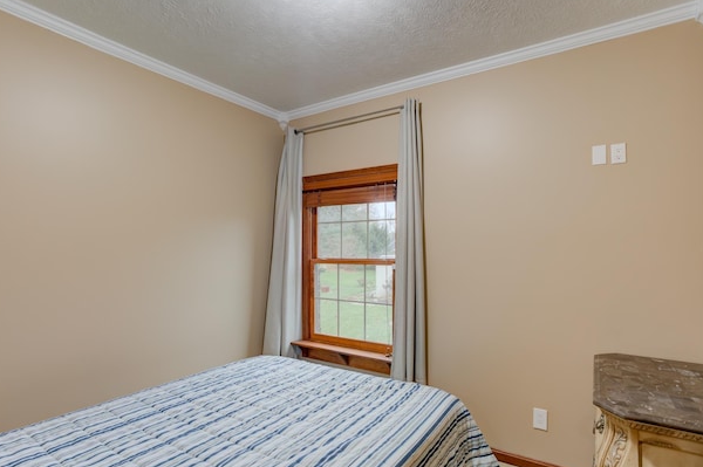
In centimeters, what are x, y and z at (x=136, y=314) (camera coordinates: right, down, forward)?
(-139, 52, 244)

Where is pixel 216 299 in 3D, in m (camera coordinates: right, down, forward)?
(-1.05, 0.51, 2.92)

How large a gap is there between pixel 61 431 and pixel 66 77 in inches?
73.4

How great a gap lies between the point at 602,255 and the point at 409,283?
1158mm

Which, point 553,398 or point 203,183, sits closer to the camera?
point 553,398

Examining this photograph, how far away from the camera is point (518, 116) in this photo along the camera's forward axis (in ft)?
7.89

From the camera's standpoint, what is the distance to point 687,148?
1916 millimetres

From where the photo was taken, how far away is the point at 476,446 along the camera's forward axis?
1818 millimetres

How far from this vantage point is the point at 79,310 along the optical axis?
219cm

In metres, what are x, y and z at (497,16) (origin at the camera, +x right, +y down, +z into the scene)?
(0.79, -1.17, 2.03)

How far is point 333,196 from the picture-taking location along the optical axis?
3.25 metres

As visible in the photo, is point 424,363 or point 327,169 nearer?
point 424,363

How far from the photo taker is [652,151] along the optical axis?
6.55 ft

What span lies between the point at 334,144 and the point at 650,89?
2128mm

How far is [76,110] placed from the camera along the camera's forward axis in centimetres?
221

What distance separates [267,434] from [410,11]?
6.98 ft

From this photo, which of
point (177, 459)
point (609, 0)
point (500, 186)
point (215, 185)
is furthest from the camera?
point (215, 185)

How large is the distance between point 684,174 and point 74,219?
131 inches

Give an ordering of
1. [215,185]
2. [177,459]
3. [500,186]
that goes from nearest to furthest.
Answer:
[177,459]
[500,186]
[215,185]

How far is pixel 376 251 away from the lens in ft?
10.1

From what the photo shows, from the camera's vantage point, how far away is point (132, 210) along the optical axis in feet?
8.04

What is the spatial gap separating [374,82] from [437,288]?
5.26ft

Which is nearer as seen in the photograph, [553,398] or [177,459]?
[177,459]
